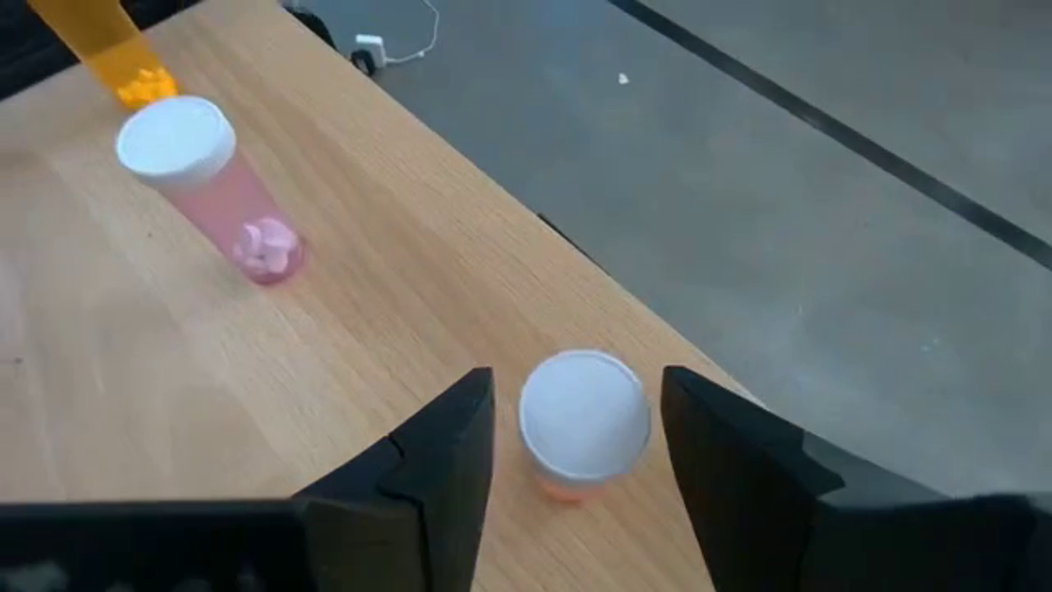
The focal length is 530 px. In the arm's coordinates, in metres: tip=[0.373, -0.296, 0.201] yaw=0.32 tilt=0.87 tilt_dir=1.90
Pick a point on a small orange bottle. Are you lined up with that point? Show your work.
Small orange bottle: pixel (92, 25)
Going straight down, the gripper lands at: (588, 386)
Error right in the image ≈ -0.164 m
Error up in the image ≈ 0.133 m
Image right, in the arm's axes = (cos(yaw), sin(yaw)) = (cos(0.32), sin(0.32)) = (0.949, 0.315)
Image up, in the arm's axes = (-sin(yaw), cos(yaw)) = (-0.315, 0.949)
Move = error right × image right + error up × image up = -0.164 × (0.949, 0.315) + 0.133 × (-0.315, 0.949) = (-0.198, 0.075) m
Goal = tip + move = (0.373, -0.296) + (-0.198, 0.075) = (0.175, -0.221) m
Length of the move = √((-0.198)² + 0.075²) = 0.212 m
Lined up (within 0.02 m)? 0.212 ≥ 0.02, so no
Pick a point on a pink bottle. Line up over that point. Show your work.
Pink bottle: pixel (176, 140)
Going straight down, the gripper lands at: (588, 386)
Error right in the image ≈ -0.101 m
Error up in the image ≈ 0.062 m
Image right, in the arm's axes = (cos(yaw), sin(yaw)) = (cos(0.32), sin(0.32)) = (0.949, 0.315)
Image up, in the arm's axes = (-sin(yaw), cos(yaw)) = (-0.315, 0.949)
Move = error right × image right + error up × image up = -0.101 × (0.949, 0.315) + 0.062 × (-0.315, 0.949) = (-0.115, 0.027) m
Goal = tip + move = (0.373, -0.296) + (-0.115, 0.027) = (0.258, -0.269) m
Length of the move = √((-0.115)² + 0.027²) = 0.118 m
Lined up before the move (within 0.02 m)? 0.118 ≥ 0.02, so no
